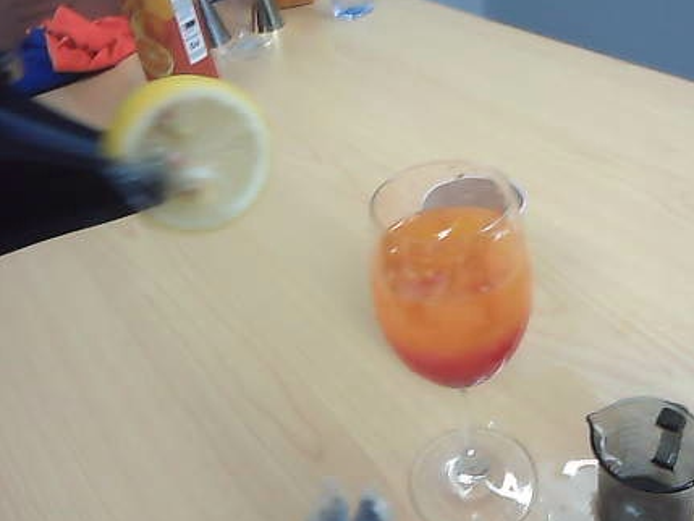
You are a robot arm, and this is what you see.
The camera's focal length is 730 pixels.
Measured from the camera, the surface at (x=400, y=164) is 29.0 inches away.
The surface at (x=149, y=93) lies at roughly 9.6 inches from the camera.
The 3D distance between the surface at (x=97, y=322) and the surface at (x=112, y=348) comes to 1.6 inches.
